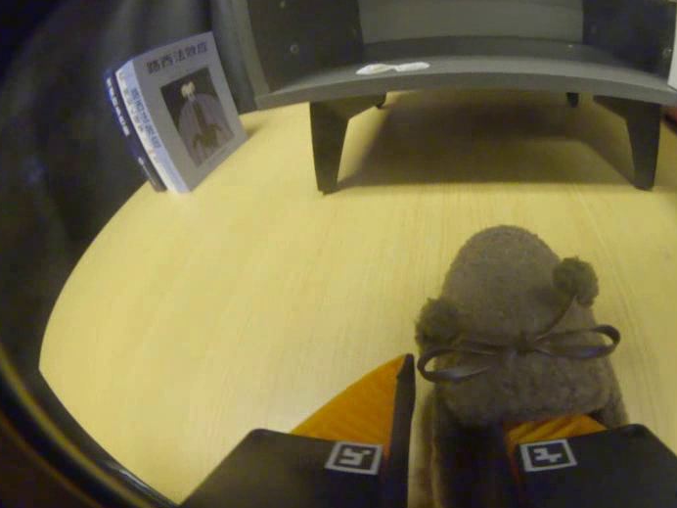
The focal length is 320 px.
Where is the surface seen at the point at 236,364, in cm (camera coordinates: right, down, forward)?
(-8.4, 9.4, 22.5)

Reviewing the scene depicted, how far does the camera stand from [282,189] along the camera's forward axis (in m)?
0.37

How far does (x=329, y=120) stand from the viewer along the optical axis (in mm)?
289

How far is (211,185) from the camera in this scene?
17.20 inches

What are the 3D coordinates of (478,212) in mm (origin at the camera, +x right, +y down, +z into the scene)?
(122, -42, 260)

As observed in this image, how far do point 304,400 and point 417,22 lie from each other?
53.9cm

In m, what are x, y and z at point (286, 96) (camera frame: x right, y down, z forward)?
(-0.051, -0.137, 0.224)

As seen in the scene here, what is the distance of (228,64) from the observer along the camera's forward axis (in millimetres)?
690

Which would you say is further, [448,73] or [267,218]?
[267,218]

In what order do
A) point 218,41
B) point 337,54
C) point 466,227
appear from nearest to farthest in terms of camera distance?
point 466,227 → point 337,54 → point 218,41

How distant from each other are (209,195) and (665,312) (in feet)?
1.70

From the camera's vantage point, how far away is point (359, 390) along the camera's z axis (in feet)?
0.40

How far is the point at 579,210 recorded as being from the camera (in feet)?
0.74

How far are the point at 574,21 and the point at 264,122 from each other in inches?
23.12

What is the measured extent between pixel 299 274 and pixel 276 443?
0.633 ft

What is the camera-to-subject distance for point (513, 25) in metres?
0.30

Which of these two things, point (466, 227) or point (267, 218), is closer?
point (466, 227)

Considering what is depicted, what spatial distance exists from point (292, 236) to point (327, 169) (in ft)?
0.28

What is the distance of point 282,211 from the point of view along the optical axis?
33.8 centimetres

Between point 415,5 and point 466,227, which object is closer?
point 466,227

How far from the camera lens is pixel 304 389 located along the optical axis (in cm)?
19.7

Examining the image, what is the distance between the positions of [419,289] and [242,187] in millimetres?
289

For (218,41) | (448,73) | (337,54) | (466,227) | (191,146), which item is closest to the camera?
(448,73)
